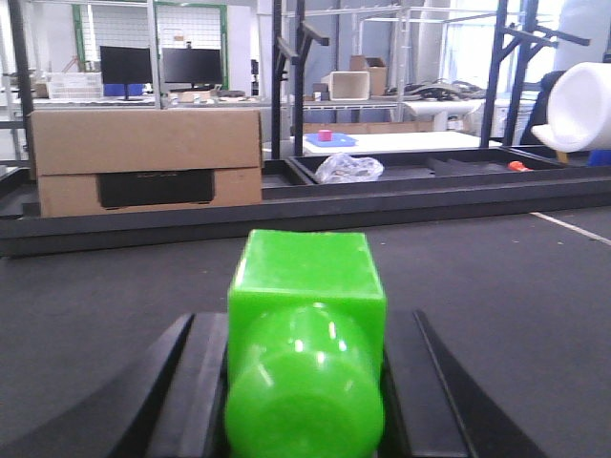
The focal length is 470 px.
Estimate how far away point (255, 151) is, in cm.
103.1
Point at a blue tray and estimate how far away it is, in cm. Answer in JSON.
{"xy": [329, 140], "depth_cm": 239.6}
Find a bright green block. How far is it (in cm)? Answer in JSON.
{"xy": [305, 277], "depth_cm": 9.7}
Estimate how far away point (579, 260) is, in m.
0.952
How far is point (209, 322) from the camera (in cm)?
10.7
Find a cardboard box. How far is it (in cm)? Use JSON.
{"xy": [144, 157], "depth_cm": 96.8}
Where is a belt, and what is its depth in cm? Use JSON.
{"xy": [96, 297], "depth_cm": 79.0}
